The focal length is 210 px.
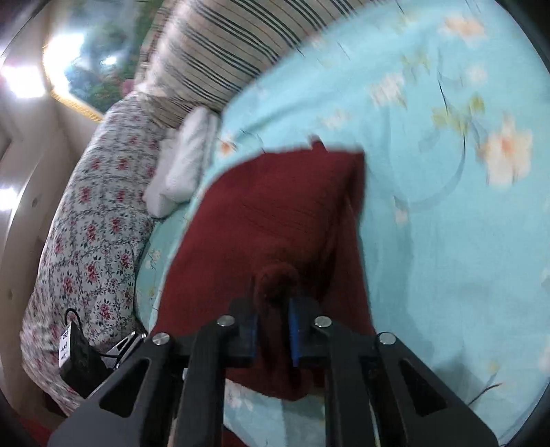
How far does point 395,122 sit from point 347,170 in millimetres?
104

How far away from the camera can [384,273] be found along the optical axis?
141 millimetres

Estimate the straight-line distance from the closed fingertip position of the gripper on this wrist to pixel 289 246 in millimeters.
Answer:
30

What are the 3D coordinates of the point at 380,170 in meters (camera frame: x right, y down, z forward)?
(0.108, -0.056, 0.184)

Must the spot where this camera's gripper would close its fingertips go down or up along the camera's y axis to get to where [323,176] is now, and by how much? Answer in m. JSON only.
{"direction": "up", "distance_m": 0.079}

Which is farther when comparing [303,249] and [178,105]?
[178,105]

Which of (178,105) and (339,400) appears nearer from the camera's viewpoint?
(339,400)

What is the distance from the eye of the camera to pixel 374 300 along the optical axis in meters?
0.14

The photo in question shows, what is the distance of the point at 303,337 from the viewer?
0.242 feet

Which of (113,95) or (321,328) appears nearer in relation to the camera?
(321,328)

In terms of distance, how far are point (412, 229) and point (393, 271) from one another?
0.118 feet

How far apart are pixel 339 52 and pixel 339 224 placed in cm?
36.2

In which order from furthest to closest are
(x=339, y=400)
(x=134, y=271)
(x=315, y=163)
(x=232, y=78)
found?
(x=134, y=271) > (x=232, y=78) > (x=315, y=163) > (x=339, y=400)

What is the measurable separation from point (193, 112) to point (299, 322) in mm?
722

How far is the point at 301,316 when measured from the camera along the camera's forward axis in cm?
8.5

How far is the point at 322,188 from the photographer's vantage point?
0.545ft

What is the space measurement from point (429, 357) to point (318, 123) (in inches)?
12.19

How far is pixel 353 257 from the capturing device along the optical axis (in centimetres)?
14.7

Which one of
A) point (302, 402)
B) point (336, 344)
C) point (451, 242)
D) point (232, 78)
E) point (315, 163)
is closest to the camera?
point (336, 344)

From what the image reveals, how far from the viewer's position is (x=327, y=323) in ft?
0.25

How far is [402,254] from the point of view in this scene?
13.7cm

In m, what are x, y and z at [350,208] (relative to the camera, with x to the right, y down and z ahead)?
(0.065, -0.015, 0.166)

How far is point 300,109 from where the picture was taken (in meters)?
0.33

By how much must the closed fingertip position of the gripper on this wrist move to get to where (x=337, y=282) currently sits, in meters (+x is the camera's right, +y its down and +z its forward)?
(0.046, 0.004, 0.013)

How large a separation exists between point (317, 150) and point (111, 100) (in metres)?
1.47

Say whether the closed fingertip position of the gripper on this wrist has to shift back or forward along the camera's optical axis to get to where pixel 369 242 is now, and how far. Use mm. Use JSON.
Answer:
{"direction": "forward", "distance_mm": 35}

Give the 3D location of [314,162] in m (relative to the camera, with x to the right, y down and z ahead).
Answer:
(0.041, -0.062, 0.194)
